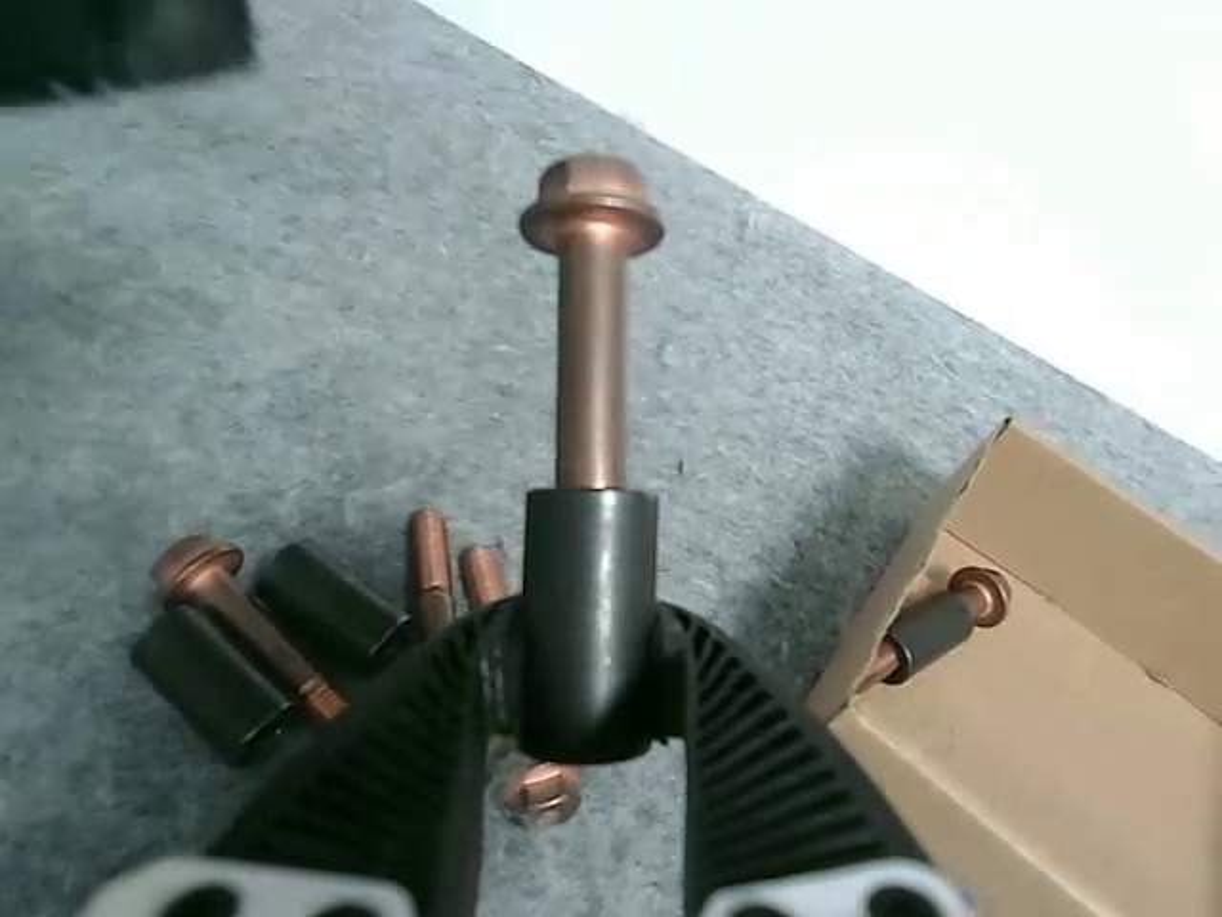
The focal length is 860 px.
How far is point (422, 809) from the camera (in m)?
0.086
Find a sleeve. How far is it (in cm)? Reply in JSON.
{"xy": [590, 564], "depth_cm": 11.3}
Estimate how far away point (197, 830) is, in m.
0.169
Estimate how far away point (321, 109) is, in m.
0.366
